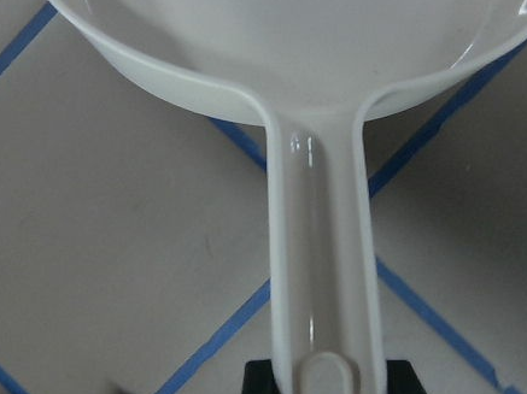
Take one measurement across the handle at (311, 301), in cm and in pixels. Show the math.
Actual size ≈ 2.8 cm
Endpoints: (271, 305), (377, 297)
Size in pixels = √((377 - 271)² + (305 - 297)²) = 106 px
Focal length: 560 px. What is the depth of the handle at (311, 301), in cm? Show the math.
Depth = focal length · actual size / size in pixels = 560 · 2.8 / 106 = 14.8 cm
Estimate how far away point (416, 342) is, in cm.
37.4
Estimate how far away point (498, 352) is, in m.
0.371
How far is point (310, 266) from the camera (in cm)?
15.6
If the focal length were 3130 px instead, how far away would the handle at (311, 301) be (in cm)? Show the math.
Depth = focal length · actual size / size in pixels = 3130 · 2.8 / 106 = 82.7 cm
